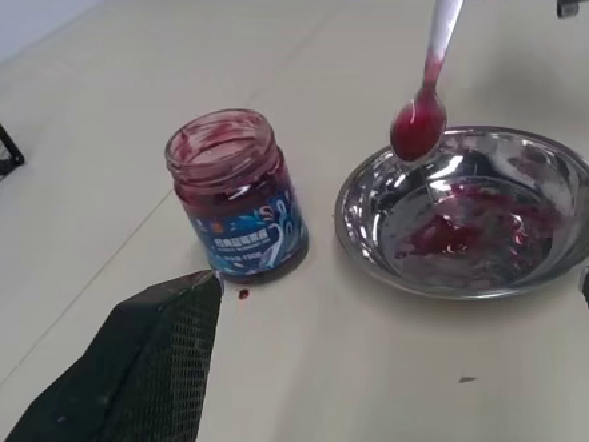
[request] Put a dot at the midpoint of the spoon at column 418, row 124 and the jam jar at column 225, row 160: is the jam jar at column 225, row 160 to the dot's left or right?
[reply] Left.
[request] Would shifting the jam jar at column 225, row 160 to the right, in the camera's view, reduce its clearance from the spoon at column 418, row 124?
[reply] Yes.
